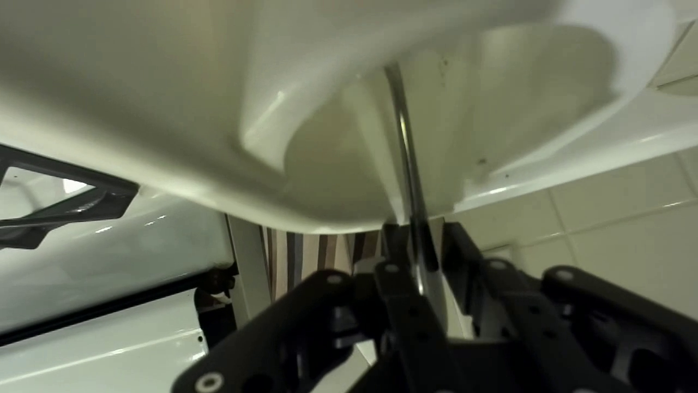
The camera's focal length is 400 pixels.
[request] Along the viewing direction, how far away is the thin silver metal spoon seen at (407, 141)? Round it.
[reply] 17 cm
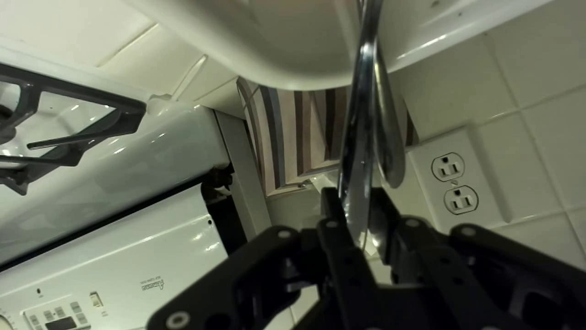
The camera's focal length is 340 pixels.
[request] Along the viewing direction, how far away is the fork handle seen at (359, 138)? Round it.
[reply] 15 cm
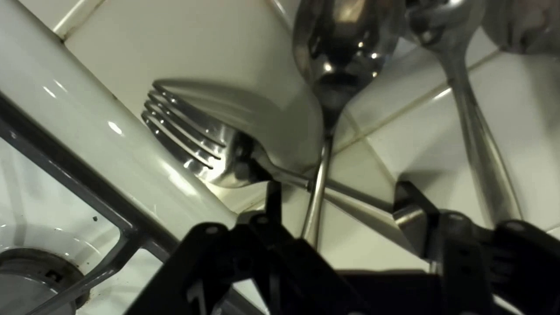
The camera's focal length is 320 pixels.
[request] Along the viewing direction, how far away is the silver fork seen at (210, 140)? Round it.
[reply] 14 cm
